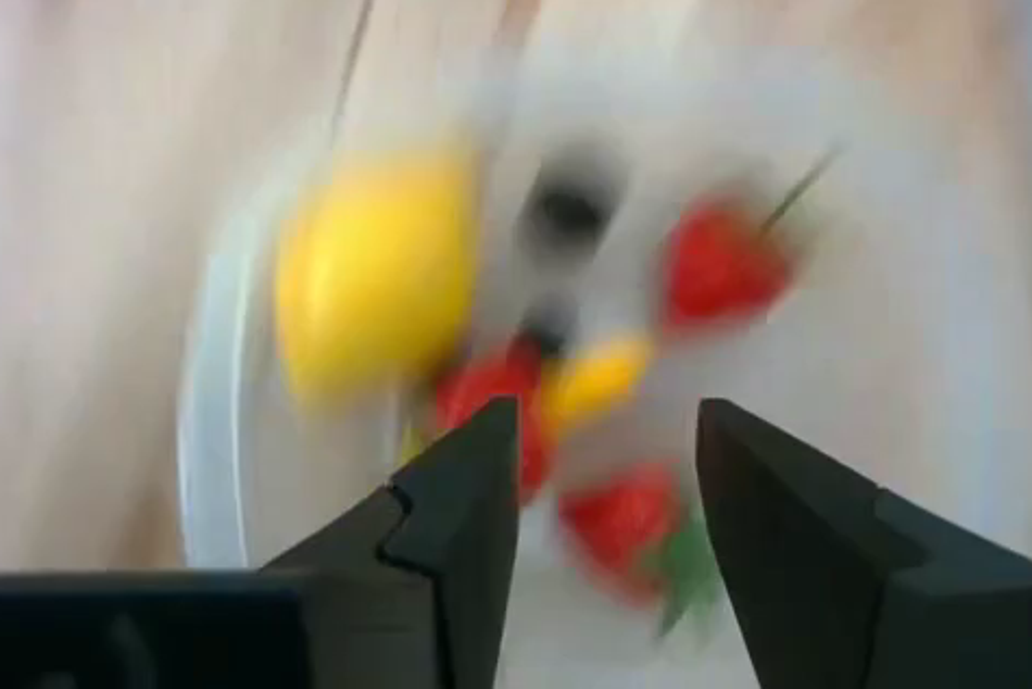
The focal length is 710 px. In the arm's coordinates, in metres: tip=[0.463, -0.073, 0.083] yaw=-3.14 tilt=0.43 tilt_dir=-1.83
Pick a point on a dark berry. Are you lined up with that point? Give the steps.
Dark berry: pixel (574, 201)
Spot straight below the gripper: (565, 401)
Offset right in the picture: about 0.003 m
Offset up in the picture: about 0.048 m
Picture right, in the arm's axes = (cos(yaw), sin(yaw)) = (cos(-3.14), sin(-3.14)) = (-1.000, -0.002)
Picture up, in the arm's axes = (-sin(yaw), cos(yaw)) = (0.002, -1.000)
Move = offset right * picture right + offset up * picture up = 0.003 * (-1.000, -0.002) + 0.048 * (0.002, -1.000) = (-0.003, -0.048) m
Target = tip + move = (0.463, -0.073) + (-0.003, -0.048) = (0.460, -0.121) m
Distance to move = sqrt((-0.003)^2 + (-0.048)^2) = 0.048 m
Lined up (within 0.02 m)? 0.048 >= 0.02, so no
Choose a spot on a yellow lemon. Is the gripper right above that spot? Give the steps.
Yellow lemon: pixel (379, 279)
Spot straight below the gripper: (565, 401)
Offset right in the picture: about -0.038 m
Offset up in the picture: about 0.025 m
Picture right, in the arm's axes = (cos(yaw), sin(yaw)) = (cos(-3.14), sin(-3.14)) = (-1.000, -0.002)
Picture up, in the arm's axes = (-sin(yaw), cos(yaw)) = (0.002, -1.000)
Move = offset right * picture right + offset up * picture up = -0.038 * (-1.000, -0.002) + 0.025 * (0.002, -1.000) = (0.038, -0.025) m
Target = tip + move = (0.463, -0.073) + (0.038, -0.025) = (0.501, -0.098) m
Distance to move = sqrt(0.038^2 + (-0.025)^2) = 0.045 m
Lined up (within 0.02 m)? 0.045 >= 0.02, so no
